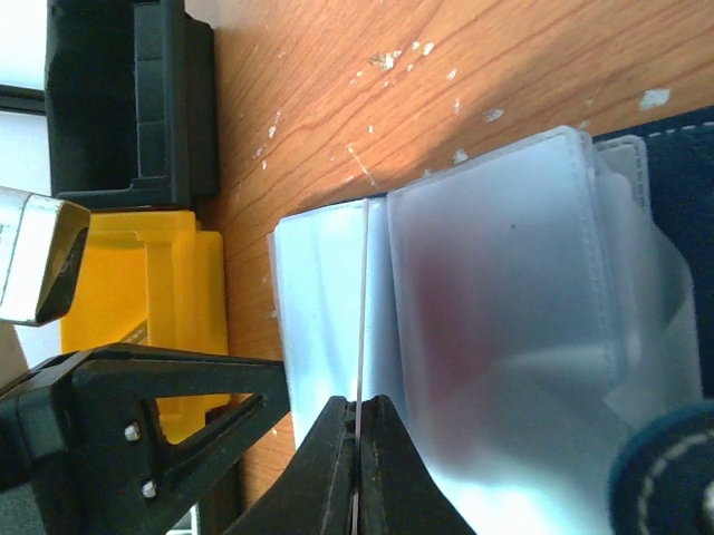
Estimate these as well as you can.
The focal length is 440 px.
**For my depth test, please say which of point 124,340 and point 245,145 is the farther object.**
point 124,340

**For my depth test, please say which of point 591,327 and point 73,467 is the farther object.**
point 73,467

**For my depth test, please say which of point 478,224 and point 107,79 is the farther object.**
point 107,79

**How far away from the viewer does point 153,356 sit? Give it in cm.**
17.3

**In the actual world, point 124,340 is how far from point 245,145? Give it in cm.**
20.6

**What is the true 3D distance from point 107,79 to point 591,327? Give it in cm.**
36.6

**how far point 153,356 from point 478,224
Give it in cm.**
14.1

